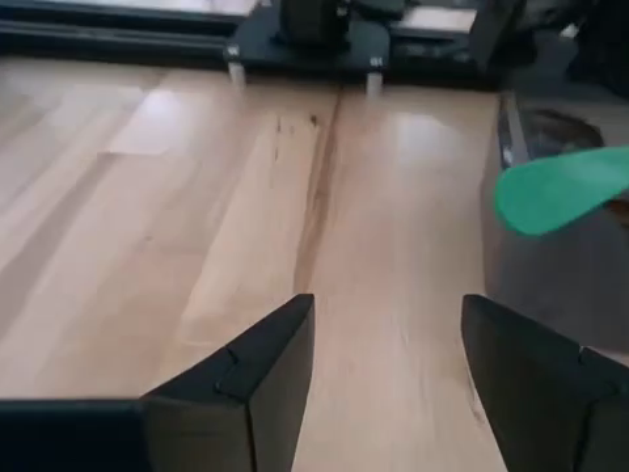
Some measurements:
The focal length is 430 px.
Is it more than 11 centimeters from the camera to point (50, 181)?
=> Yes
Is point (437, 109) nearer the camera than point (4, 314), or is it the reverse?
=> point (4, 314)
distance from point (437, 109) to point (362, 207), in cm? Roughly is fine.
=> 12
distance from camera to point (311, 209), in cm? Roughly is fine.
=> 24
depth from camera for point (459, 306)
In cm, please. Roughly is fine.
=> 19
